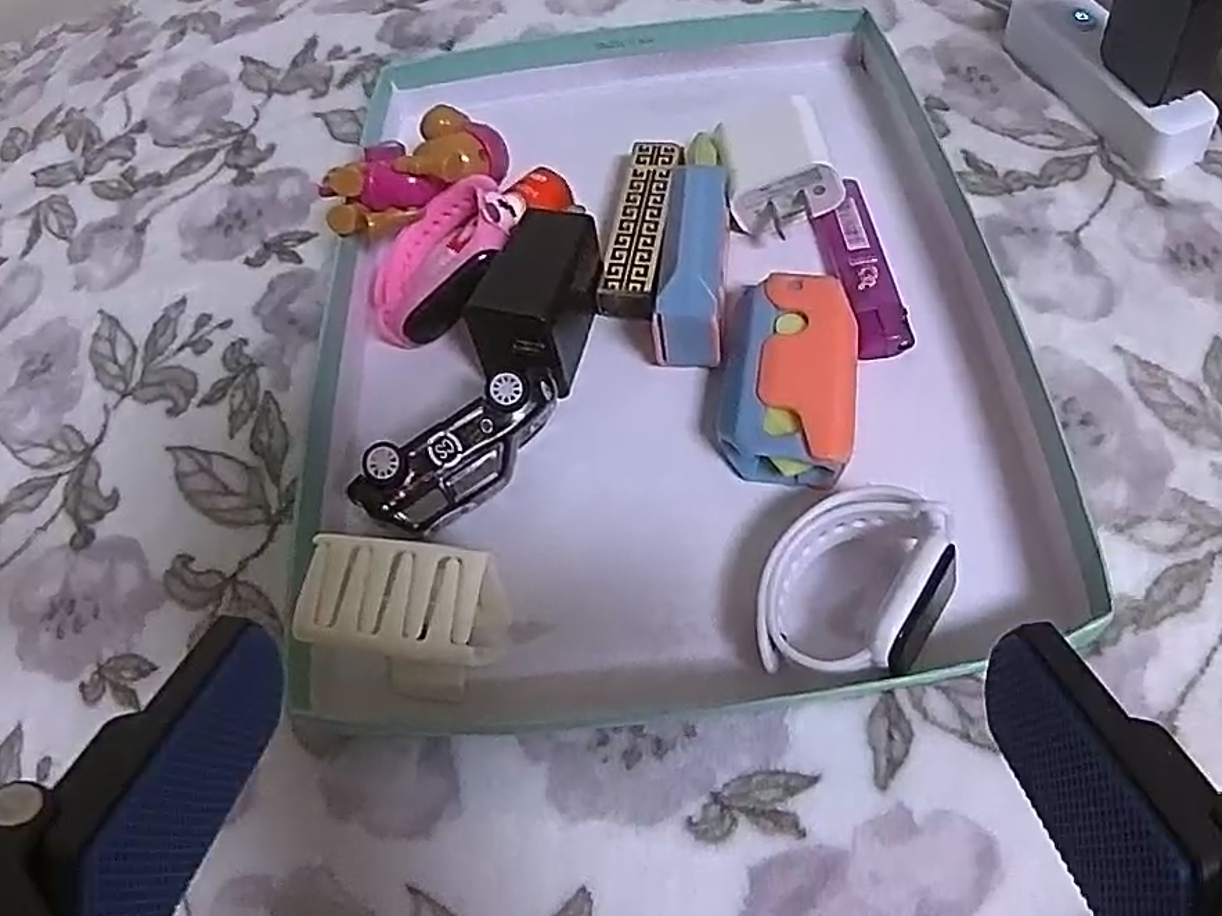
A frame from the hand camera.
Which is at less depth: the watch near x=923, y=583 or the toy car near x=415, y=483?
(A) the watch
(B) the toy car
A
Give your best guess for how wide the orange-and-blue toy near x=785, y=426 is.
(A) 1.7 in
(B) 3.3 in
A
